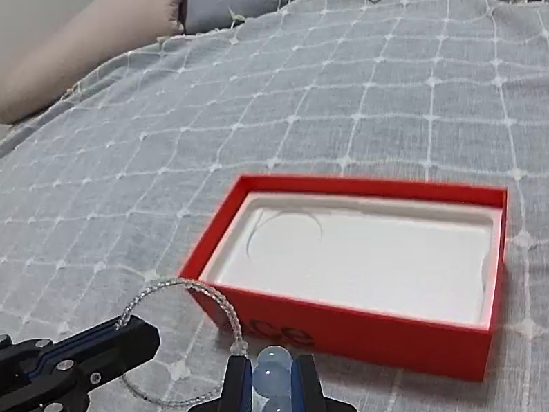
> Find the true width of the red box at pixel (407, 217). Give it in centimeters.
~10.6 cm
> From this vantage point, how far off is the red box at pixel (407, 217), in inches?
~9.6 in
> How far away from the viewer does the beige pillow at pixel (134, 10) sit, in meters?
~0.781 m
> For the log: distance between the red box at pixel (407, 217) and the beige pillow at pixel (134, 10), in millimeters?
~837 mm
